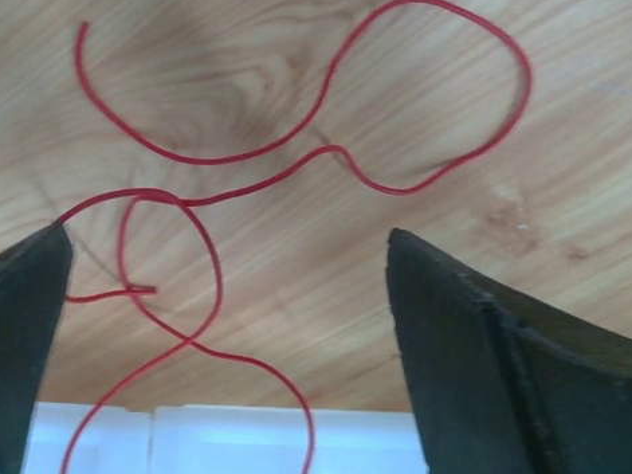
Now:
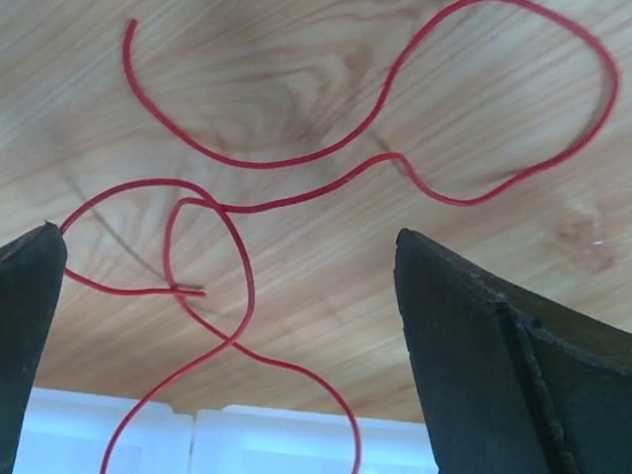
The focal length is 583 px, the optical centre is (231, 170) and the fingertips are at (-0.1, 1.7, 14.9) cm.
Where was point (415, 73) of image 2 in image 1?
[351, 70]
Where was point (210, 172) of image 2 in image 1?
[163, 169]
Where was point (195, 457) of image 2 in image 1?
[155, 455]
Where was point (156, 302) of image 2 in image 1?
[111, 304]
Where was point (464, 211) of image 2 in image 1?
[402, 200]
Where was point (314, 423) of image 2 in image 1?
[272, 416]
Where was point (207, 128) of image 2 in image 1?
[159, 127]
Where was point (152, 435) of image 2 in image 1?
[110, 434]
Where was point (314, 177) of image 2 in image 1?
[262, 172]
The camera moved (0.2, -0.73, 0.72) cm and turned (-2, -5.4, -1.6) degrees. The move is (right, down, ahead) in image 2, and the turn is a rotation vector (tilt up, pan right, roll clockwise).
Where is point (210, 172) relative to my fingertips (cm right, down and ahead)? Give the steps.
In image 1: (163, 169)
Lens distortion: small
Corrected for the turn = (163, 169) rotated by (2, 5.4, 1.6) degrees = (219, 148)
Disparity in y = 148 − 172 = -24 px
Pixels from centre = 148 − 170 = -22 px
Depth = (focal length × move down − pixels from centre × move ahead) ÷ disparity = (583 × (-0.73) − (-22) × 0.72) ÷ (-24) = (-425.59 − (-15.84)) ÷ (-24) = -409.75 ÷ (-24) = 17.1 cm
Right of the camera = (x − centre x) × depth ÷ focal length = (210 − 231) × 17.1 ÷ 583 = -0.6 cm
Down from the camera = (y − centre y) × depth ÷ focal length = (172 − 170) × 17.1 ÷ 583 = 0.1 cm
From the fingertips = (right, down, depth) − fingertips = (-0.6, 0.1, 17.1) − (-0.1, 1.7, 14.9) = (-0.5, -1.6, 2.2) cm
If I closed now, would that point be between the fingertips? no
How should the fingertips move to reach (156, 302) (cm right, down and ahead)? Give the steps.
In image 1: (111, 304)
Lens distortion: small
Corrected for the turn = (111, 304) rotated by (2, 5.4, 1.6) degrees = (165, 278)
Disparity in y = 278 − 302 = -24 px
Pixels from centre = 278 − 170 = 108 px
Depth = (focal length × move down − pixels from centre × move ahead) ÷ disparity = (583 × (-0.73) − 108 × 0.72) ÷ (-24) = (-425.59 − 77.76) ÷ (-24) = -503.35 ÷ (-24) = 21.0 cm
Right of the camera = (x − centre x) × depth ÷ focal length = (156 − 231) × 21.0 ÷ 583 = -2.7 cm
Down from the camera = (y − centre y) × depth ÷ focal length = (302 − 170) × 21.0 ÷ 583 = 4.8 cm
From the fingertips = (right, down, depth) − fingertips = (-2.7, 4.8, 21.0) − (-0.1, 1.7, 14.9) = (-2.6, 3.1, 6.1) cm
If I closed now, would that point be between the fingertips? no
